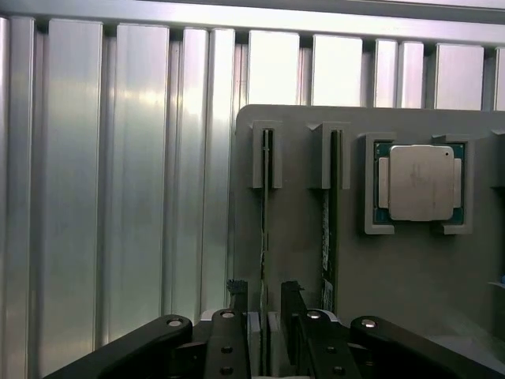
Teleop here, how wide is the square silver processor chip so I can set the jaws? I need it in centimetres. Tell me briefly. Roughly 3.8 cm.
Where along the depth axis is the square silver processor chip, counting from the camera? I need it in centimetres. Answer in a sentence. Its depth is about 17.4 cm.
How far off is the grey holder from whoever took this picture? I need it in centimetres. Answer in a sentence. It's 18.5 cm away.
